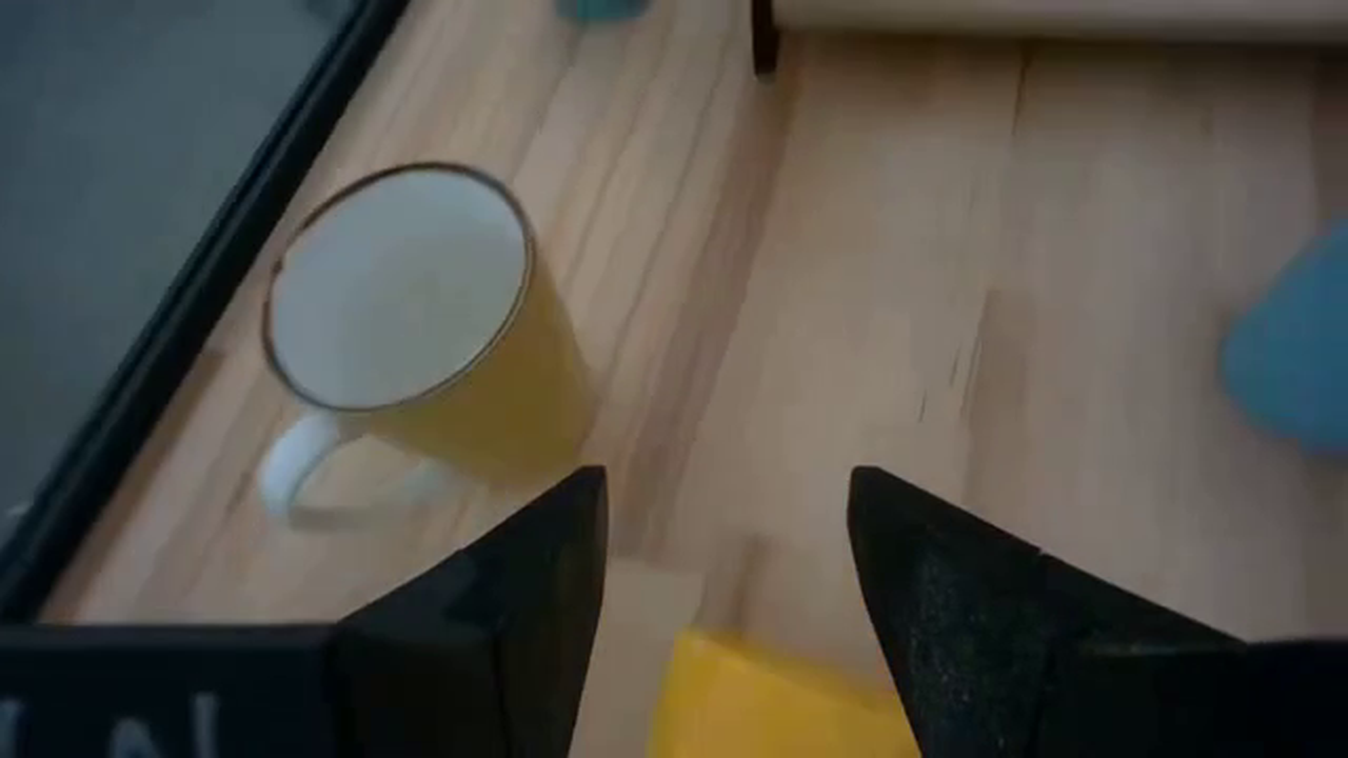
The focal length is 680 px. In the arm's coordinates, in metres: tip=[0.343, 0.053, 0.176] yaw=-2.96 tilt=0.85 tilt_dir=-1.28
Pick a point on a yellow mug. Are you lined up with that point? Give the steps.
Yellow mug: pixel (418, 337)
Where the gripper would land if it went straight down: (765, 652)
Offset right in the image: about -0.099 m
Offset up in the image: about 0.079 m
Image right, in the arm's axes = (cos(yaw), sin(yaw)) = (cos(-2.96), sin(-2.96)) = (-0.984, -0.181)
Image up, in the arm's axes = (-sin(yaw), cos(yaw)) = (0.181, -0.984)
Move = offset right * image right + offset up * image up = -0.099 * (-0.984, -0.181) + 0.079 * (0.181, -0.984) = (0.112, -0.060) m
New position = tip + move = (0.343, 0.053) + (0.112, -0.060) = (0.455, -0.007) m
Distance to move = sqrt(0.112^2 + (-0.060)^2) = 0.127 m
Lined up (within 0.02 m)? 0.127 >= 0.02, so no
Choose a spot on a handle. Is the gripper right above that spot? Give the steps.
Handle: pixel (310, 441)
Where the gripper would land if it went straight down: (765, 652)
Offset right in the image: about -0.140 m
Offset up in the image: about 0.054 m
Image right, in the arm's axes = (cos(yaw), sin(yaw)) = (cos(-2.96), sin(-2.96)) = (-0.984, -0.181)
Image up, in the arm's axes = (-sin(yaw), cos(yaw)) = (0.181, -0.984)
Move = offset right * image right + offset up * image up = -0.140 * (-0.984, -0.181) + 0.054 * (0.181, -0.984) = (0.148, -0.028) m
New position = tip + move = (0.343, 0.053) + (0.148, -0.028) = (0.491, 0.025) m
Distance to move = sqrt(0.148^2 + (-0.028)^2) = 0.151 m
Lined up (within 0.02 m)? 0.151 >= 0.02, so no
